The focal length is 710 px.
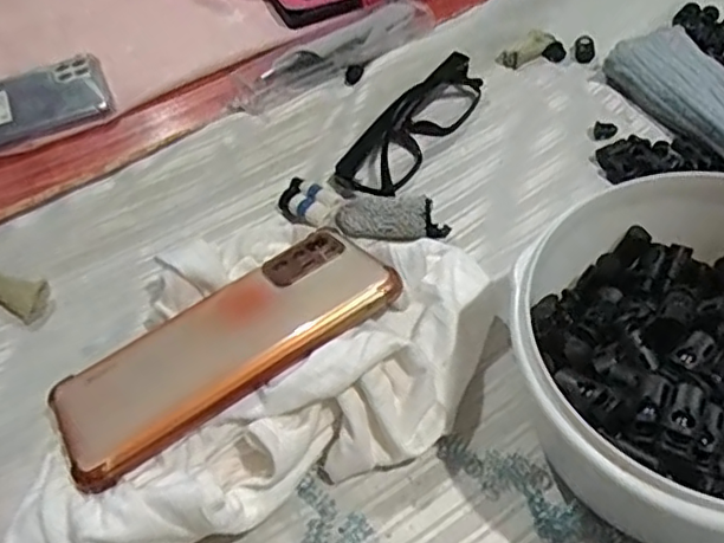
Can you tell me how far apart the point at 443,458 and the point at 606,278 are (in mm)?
113

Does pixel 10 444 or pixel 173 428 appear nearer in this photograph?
pixel 173 428

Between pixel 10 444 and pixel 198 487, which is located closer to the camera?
pixel 198 487

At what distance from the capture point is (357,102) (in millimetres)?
475

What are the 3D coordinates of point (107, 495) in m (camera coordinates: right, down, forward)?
(-0.102, 0.090, 0.288)

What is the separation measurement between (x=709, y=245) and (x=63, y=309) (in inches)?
13.63

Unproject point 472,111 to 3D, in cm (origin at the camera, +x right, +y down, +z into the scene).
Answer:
(7.6, -11.0, 48.3)

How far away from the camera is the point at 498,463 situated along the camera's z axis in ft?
1.043

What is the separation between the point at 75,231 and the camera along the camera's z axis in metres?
0.440

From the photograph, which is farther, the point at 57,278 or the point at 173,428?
the point at 57,278

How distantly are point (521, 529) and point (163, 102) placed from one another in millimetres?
394

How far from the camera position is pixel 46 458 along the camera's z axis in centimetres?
32.2

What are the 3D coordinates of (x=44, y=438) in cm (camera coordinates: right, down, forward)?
(-14.9, 7.8, 33.8)

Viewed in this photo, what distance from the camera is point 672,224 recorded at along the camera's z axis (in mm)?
327

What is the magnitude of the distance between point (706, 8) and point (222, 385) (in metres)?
0.454

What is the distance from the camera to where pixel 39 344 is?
1.286ft

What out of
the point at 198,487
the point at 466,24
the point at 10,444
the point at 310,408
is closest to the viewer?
the point at 198,487

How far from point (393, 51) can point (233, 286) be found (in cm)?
24.3

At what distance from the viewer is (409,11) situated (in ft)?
1.733

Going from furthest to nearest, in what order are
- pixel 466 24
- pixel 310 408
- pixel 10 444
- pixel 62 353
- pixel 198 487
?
1. pixel 466 24
2. pixel 62 353
3. pixel 10 444
4. pixel 310 408
5. pixel 198 487

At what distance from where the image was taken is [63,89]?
20.96 inches

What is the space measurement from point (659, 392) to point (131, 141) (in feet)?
1.305

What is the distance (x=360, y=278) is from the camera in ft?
1.109
